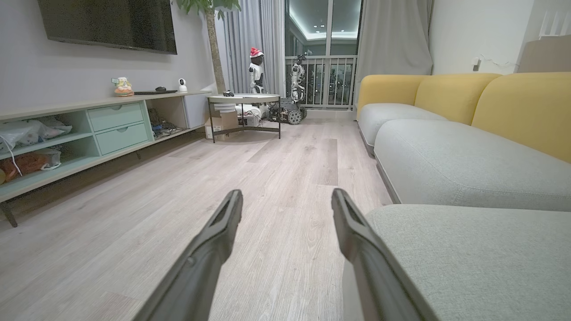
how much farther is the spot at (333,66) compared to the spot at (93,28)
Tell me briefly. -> Roughly 2.26 meters farther from the camera.
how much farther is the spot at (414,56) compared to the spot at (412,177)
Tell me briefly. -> Roughly 2.22 meters farther from the camera.
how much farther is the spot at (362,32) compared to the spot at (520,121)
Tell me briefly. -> Roughly 2.24 meters farther from the camera.
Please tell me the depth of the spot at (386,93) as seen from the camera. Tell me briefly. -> Close to 2.70 meters.
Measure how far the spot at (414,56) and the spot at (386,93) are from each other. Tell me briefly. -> 0.98 meters or so.
